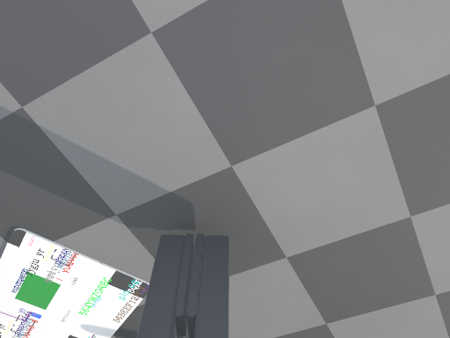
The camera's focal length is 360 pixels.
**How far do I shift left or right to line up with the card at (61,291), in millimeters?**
Around 55 millimeters to the left.

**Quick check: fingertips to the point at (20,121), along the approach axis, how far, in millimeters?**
8 millimeters from the fingertips.

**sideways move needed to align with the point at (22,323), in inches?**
Something like 3.1 inches to the left.

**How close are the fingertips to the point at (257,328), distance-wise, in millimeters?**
About 60 millimeters from the point at (257,328).

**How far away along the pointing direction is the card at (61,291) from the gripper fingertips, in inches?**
Close to 0.2 inches.

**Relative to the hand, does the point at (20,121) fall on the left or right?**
That's left.

